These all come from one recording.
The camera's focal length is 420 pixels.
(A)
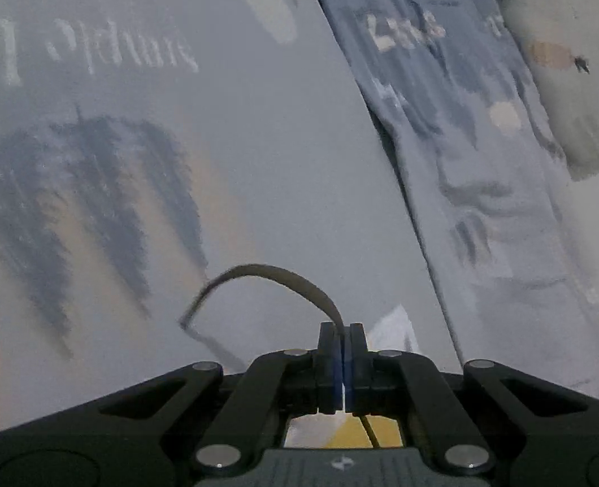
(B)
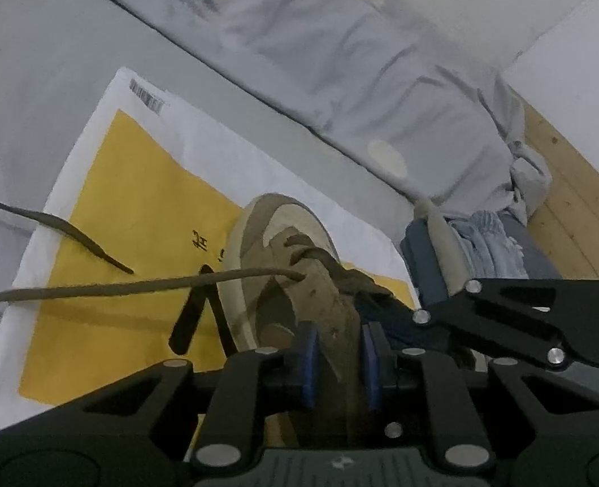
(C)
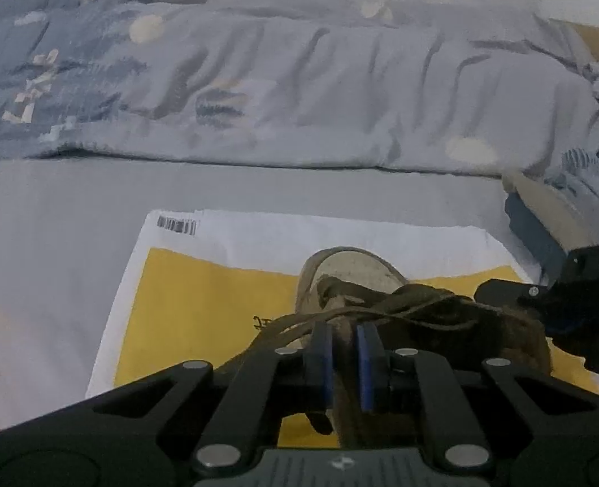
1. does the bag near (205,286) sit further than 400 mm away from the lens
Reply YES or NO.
NO
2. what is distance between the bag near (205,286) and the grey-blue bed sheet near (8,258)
189 mm
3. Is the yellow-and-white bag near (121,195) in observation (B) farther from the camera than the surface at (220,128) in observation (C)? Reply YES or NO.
NO
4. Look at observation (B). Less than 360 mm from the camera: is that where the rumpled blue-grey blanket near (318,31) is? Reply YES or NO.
NO
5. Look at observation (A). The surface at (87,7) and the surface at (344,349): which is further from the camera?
the surface at (87,7)
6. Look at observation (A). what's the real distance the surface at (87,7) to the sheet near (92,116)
63 mm
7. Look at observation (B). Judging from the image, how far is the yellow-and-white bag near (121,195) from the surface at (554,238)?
1141 mm
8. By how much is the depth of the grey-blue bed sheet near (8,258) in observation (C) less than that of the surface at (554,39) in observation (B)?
962 mm
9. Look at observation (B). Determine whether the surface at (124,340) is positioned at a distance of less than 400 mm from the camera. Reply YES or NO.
YES
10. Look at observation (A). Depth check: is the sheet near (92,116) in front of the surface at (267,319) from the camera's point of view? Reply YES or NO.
YES
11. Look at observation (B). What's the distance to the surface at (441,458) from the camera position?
57 mm
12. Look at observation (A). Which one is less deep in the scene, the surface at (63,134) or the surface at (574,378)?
the surface at (63,134)
